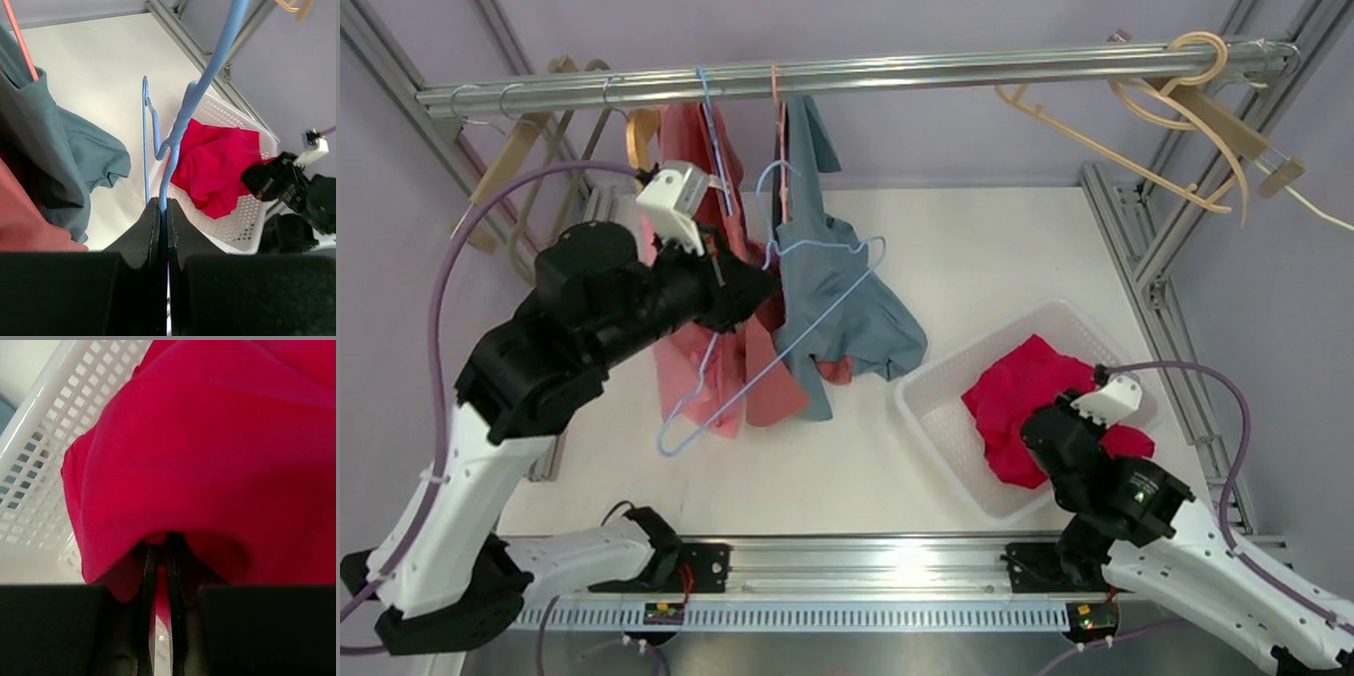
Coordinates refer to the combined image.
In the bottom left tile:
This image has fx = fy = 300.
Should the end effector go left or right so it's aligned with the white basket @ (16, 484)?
left
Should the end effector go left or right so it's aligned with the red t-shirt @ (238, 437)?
right
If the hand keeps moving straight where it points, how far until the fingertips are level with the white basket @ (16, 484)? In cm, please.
8.6cm
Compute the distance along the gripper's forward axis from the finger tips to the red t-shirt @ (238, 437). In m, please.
0.029m
